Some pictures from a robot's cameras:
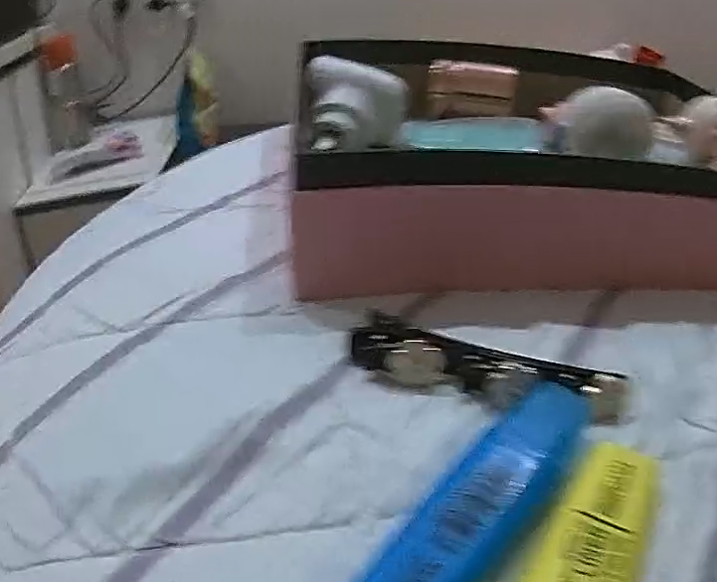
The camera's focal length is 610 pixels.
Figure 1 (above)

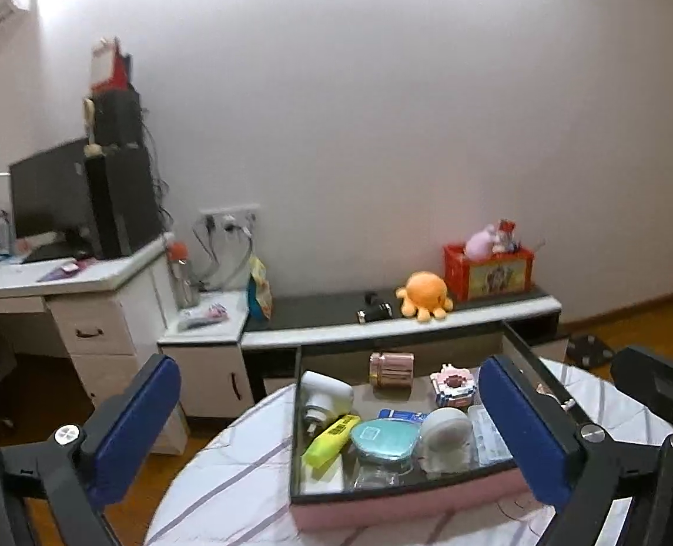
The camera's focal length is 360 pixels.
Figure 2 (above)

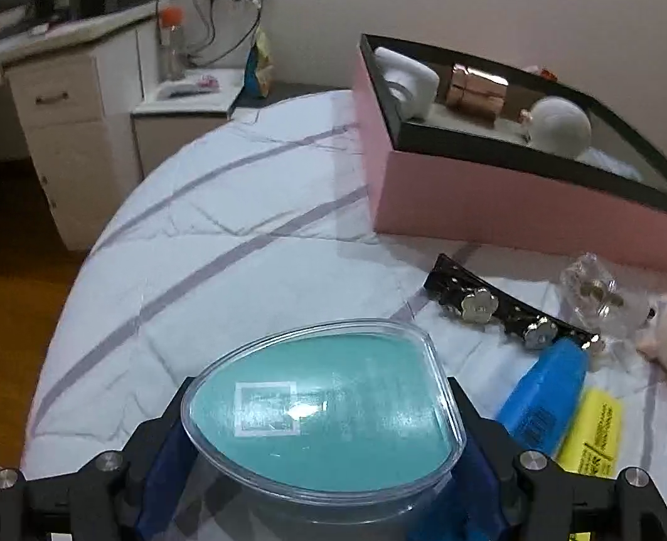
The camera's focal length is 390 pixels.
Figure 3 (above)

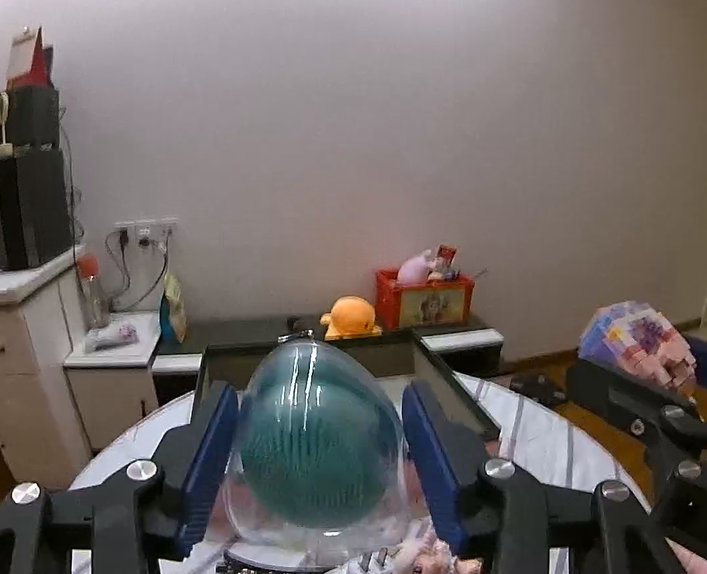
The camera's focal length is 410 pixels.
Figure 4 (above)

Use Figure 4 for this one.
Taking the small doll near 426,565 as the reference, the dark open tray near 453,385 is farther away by 20.8 cm.
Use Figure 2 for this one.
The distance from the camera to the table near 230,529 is 25.2 cm.
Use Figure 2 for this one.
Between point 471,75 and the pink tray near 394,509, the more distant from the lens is point 471,75.
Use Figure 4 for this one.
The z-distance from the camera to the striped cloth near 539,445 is 39.0 cm.
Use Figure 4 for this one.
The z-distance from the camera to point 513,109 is 153.7 cm.
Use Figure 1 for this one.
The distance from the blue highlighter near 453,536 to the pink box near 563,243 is 14.1 cm.
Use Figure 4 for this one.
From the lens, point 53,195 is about 106.0 cm away.
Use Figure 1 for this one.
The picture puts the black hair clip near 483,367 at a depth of 18.5 cm.
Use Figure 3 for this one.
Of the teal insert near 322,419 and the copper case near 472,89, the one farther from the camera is the copper case.
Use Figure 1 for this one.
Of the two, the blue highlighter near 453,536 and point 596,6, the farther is point 596,6.
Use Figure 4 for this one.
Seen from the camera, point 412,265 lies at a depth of 145.4 cm.
